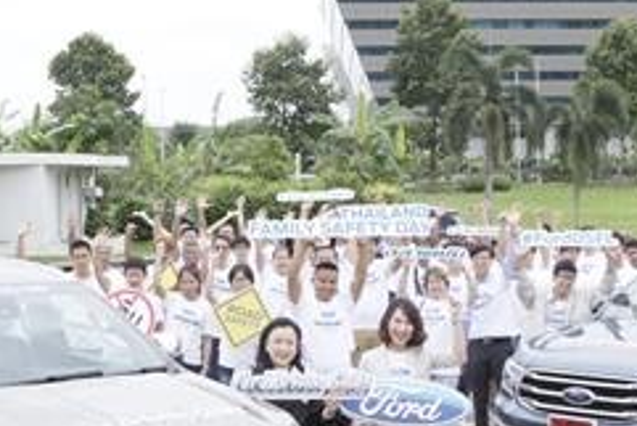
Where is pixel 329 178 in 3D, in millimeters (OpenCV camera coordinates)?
(346, -1095, 43552)

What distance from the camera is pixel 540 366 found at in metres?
8.41

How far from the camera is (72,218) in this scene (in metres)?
43.3

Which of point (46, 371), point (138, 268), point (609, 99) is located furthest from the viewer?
point (609, 99)

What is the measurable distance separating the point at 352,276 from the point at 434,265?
1063 mm

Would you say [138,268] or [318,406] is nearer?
[318,406]

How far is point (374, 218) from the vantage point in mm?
10601

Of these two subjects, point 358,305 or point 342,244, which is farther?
point 342,244

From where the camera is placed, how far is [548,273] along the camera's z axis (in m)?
12.7

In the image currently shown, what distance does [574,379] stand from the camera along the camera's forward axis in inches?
321

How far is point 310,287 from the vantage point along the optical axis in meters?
9.98

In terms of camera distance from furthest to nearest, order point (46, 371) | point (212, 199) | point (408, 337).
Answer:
1. point (212, 199)
2. point (408, 337)
3. point (46, 371)

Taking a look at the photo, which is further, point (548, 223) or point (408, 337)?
point (548, 223)

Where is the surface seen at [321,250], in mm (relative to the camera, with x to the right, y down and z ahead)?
(24, 317, 11452)

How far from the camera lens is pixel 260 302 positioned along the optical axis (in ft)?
32.0

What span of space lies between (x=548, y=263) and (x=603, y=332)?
4385 millimetres

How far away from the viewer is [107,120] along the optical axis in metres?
55.3

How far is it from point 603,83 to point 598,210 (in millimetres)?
6925

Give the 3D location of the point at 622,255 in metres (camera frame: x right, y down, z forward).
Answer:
(3.00, 0.42, 13.22)

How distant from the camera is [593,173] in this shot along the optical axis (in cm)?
7108

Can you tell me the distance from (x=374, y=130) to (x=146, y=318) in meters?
39.4

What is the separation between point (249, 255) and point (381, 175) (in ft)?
114

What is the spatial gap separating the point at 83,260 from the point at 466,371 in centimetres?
318
